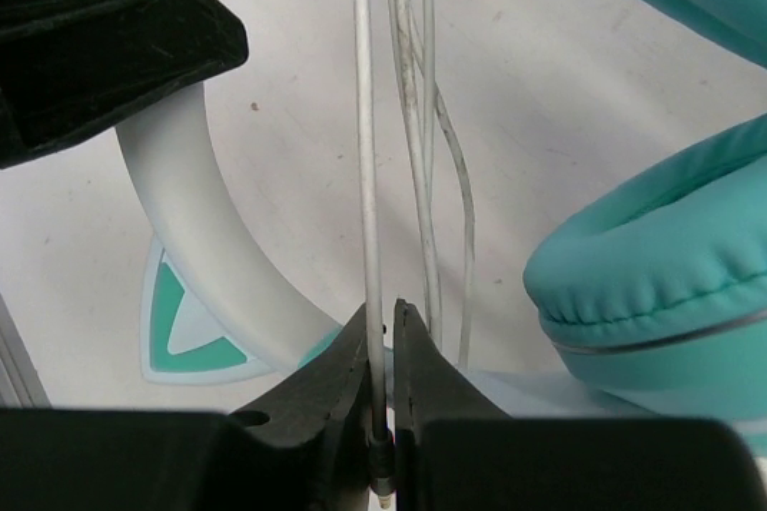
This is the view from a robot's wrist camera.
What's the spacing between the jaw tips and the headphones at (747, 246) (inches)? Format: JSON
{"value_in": 3.5}
